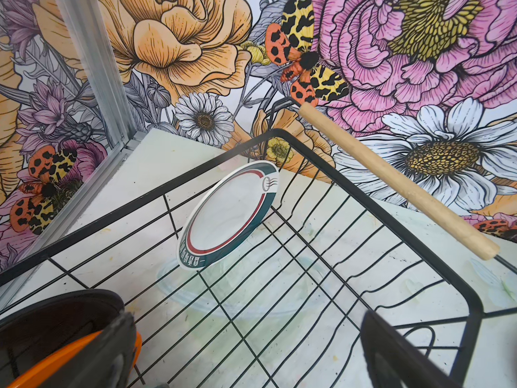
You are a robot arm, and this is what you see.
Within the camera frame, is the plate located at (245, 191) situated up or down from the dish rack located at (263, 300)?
up
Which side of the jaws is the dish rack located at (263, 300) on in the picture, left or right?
right
